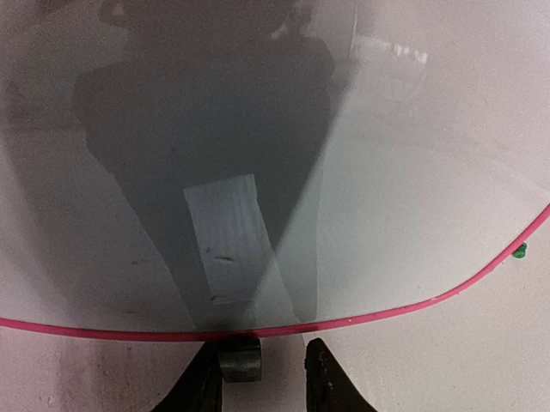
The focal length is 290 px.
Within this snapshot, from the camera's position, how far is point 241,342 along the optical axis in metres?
0.087

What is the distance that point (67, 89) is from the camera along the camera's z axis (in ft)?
0.117

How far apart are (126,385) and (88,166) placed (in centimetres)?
8.8

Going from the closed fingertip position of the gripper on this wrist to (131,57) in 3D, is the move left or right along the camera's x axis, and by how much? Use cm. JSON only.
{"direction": "left", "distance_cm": 2.0}

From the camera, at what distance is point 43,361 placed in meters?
0.080

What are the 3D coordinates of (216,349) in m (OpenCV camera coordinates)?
(-0.017, 0.048, 0.085)

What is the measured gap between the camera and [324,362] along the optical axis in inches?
2.88

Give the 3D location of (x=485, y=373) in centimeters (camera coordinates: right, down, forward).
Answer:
(12.0, 9.6, 11.1)

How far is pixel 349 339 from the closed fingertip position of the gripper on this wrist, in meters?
0.038

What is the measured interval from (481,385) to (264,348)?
12.7 centimetres

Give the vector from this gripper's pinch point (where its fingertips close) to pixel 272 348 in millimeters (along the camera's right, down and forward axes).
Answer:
(2, 5, 9)

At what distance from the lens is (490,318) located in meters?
0.125

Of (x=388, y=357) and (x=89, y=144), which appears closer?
(x=89, y=144)

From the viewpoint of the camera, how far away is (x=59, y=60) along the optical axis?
0.107 feet

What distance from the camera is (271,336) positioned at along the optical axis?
10.4 centimetres

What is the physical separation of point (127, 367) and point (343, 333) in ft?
0.285

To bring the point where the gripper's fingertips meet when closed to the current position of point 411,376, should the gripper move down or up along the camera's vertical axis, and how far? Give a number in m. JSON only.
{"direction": "down", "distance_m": 0.029}

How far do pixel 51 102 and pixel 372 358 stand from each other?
0.135m

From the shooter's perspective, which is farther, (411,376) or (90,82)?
(411,376)

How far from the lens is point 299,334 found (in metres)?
0.107

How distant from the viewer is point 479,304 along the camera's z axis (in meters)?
0.127

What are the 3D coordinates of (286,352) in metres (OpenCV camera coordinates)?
(0.007, 0.059, 0.103)

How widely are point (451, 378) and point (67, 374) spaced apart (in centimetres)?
17.4

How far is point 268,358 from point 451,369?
9.6 centimetres

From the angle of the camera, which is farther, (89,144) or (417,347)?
(417,347)
